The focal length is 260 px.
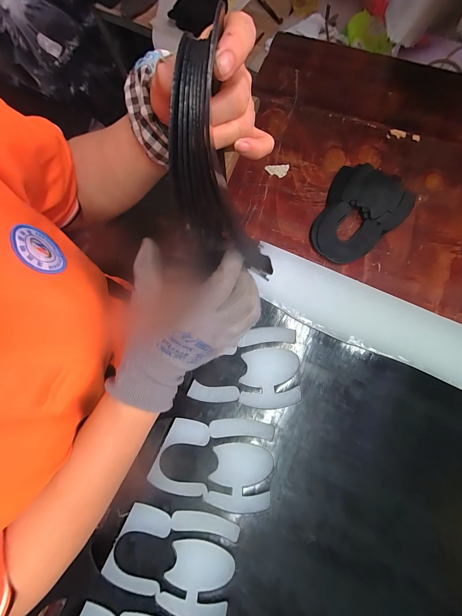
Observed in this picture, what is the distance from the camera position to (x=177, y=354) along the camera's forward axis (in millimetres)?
217

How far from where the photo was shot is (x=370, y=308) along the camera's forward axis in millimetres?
378

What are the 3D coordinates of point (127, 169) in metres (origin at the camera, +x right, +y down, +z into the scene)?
(-0.111, -0.152, 0.267)

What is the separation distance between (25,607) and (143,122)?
0.40m

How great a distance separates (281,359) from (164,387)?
0.20m

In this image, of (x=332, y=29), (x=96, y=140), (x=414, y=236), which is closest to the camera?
(x=96, y=140)

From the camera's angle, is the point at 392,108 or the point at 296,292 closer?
the point at 296,292

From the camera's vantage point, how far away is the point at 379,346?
37.0cm

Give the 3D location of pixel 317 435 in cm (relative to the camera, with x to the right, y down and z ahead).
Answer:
(12.1, 17.1, 36.9)

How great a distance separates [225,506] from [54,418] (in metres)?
0.26

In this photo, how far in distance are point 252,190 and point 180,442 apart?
42.9cm

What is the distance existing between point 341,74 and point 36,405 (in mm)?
746

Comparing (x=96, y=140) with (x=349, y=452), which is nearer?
(x=96, y=140)

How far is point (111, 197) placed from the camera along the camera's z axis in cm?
29.9

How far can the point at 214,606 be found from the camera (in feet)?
1.16

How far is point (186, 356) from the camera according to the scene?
222 millimetres

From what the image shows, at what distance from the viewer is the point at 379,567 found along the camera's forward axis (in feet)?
1.14

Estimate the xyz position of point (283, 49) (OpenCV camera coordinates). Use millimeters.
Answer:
(114, -567, 493)

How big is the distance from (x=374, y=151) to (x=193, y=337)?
0.52m

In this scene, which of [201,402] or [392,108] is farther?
[392,108]

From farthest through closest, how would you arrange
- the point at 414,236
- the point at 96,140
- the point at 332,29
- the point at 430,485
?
the point at 332,29, the point at 414,236, the point at 430,485, the point at 96,140

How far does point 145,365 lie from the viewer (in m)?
0.22

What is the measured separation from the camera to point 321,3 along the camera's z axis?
714mm
